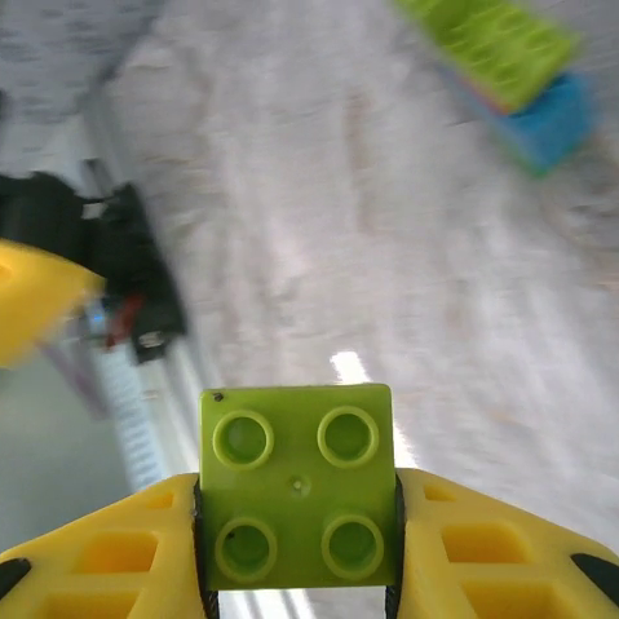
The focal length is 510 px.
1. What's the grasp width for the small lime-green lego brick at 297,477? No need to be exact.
3 centimetres
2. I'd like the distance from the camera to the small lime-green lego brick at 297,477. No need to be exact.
8 centimetres
